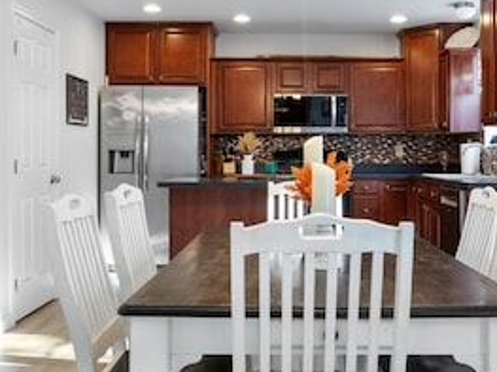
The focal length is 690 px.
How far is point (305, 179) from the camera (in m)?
2.385
